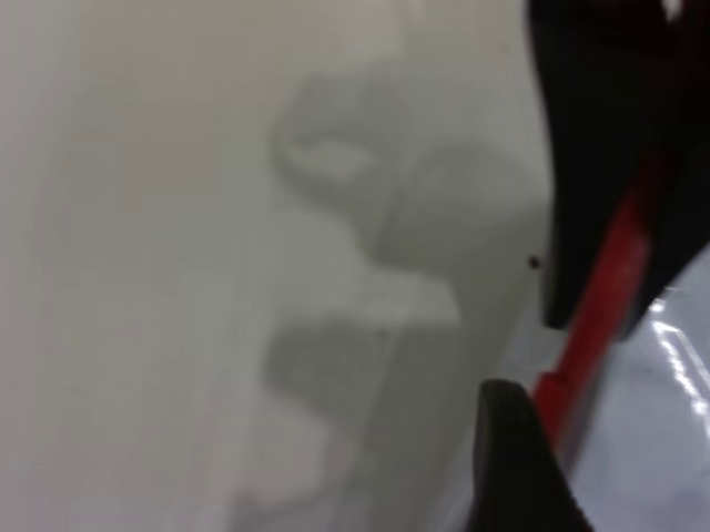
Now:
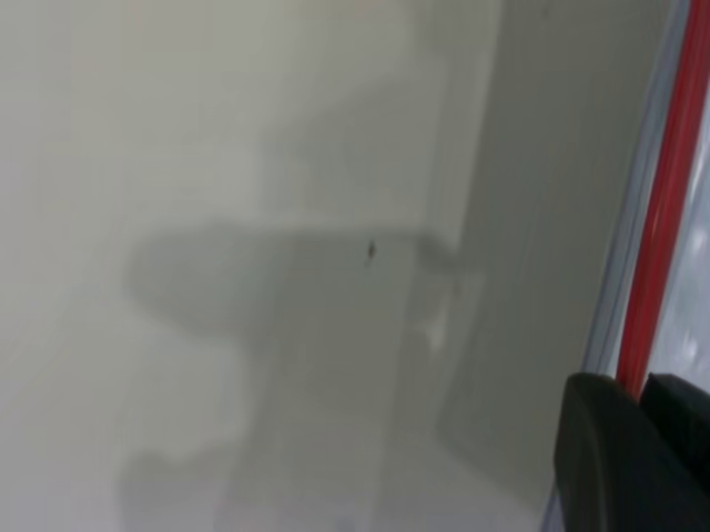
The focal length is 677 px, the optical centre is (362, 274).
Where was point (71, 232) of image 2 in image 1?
out of view
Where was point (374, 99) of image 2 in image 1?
[255, 451]
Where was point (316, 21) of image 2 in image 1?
[191, 400]
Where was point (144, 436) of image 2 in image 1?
out of view
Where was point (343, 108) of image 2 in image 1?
[230, 467]
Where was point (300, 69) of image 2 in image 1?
[185, 445]
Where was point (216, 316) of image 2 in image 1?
out of view
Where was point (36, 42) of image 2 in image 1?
out of view
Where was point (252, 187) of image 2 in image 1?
out of view
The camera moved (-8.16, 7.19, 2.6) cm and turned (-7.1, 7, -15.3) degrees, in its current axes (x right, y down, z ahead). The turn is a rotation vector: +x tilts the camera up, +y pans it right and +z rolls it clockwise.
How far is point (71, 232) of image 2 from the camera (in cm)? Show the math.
Same point in image 1: out of view, so can't triangulate
Estimated depth ≈ 20.1 cm
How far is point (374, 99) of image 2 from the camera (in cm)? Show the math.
Same point in image 1: (255, 451)
Lens distortion: small
Without the rotation = (255, 451) rotated by (7.1, -7, 15.3) degrees = (140, 323)
Disparity in x = 140 − 374 = -234 px
Pixels from centre = 140 − 362 = -222 px
Depth = (focal length × move right − pixels from centre × move ahead) / disparity = (677 × (-8.16) − (-222) × 2.6) / (-234) = (-5524.32 − (-577.2)) / (-234) = -4947.12 / (-234) = 21.1 cm
